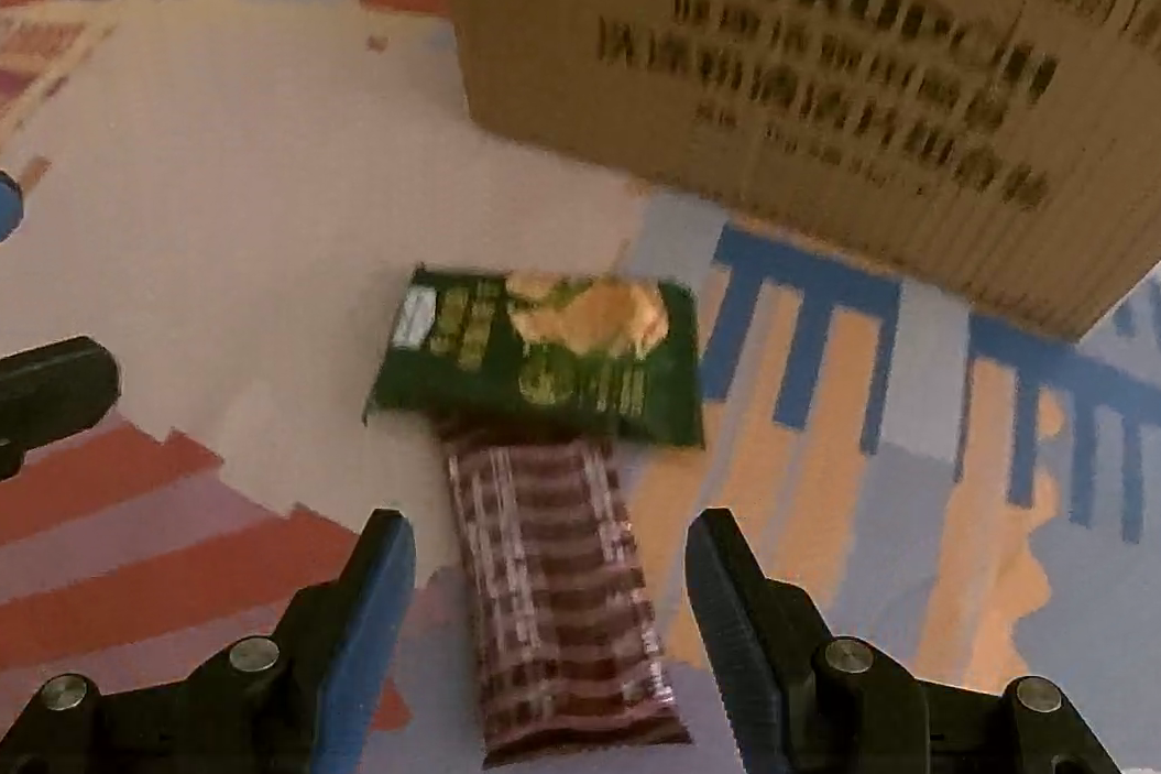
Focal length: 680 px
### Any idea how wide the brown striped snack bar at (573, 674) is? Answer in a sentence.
The span of the brown striped snack bar at (573, 674) from edge to edge is 0.04m.

